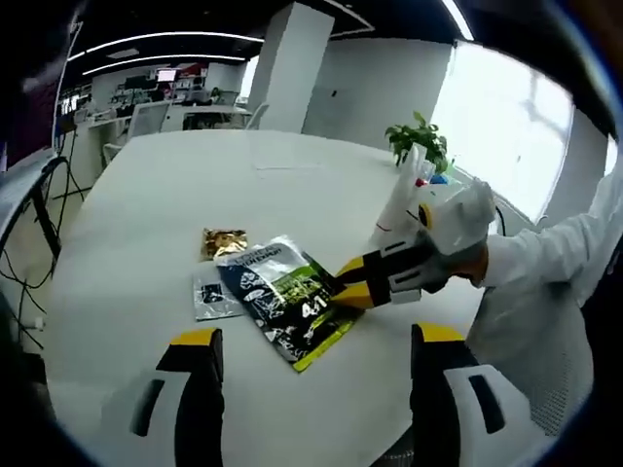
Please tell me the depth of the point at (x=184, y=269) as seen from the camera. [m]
0.208

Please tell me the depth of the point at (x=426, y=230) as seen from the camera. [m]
0.179

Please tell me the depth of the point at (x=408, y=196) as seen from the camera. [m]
0.307

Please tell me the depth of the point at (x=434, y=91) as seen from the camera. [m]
1.858

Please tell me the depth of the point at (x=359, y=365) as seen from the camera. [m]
0.174

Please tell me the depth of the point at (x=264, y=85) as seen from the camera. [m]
2.317

